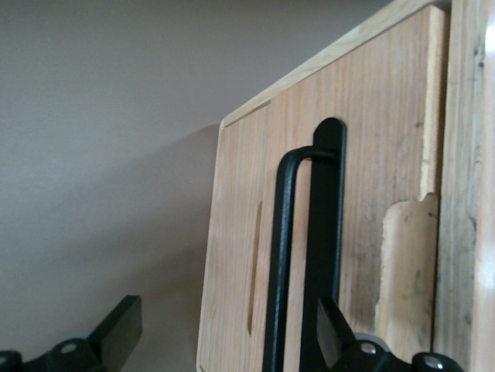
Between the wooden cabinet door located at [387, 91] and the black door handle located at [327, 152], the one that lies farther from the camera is the black door handle.
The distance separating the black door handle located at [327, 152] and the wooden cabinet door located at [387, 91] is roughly 4.5 cm.
